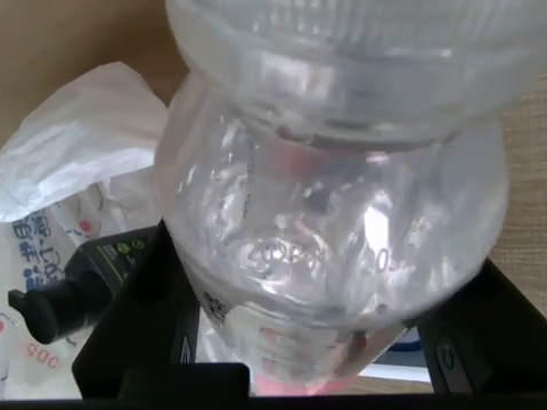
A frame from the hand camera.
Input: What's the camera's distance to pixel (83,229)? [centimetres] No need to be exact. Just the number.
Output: 35
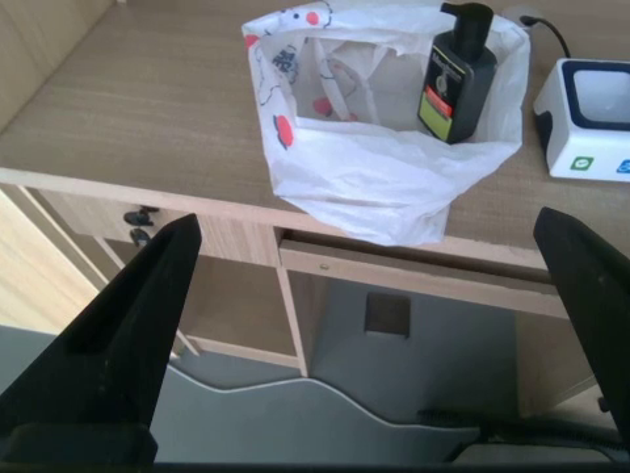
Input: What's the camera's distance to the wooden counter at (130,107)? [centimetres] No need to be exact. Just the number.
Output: 51
